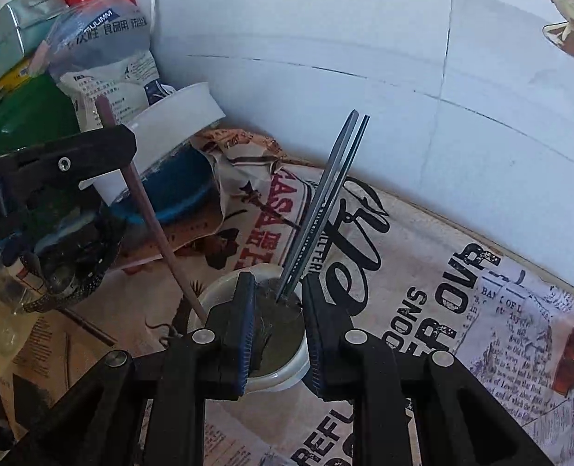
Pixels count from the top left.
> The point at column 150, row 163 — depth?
I'd say 24.3 cm.
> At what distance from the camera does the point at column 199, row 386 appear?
It's roughly 6.4 cm from the lens.
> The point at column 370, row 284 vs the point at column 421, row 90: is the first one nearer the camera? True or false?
False.
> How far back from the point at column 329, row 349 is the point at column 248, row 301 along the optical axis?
Just about 2.3 cm.
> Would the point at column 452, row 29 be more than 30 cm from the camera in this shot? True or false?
False.
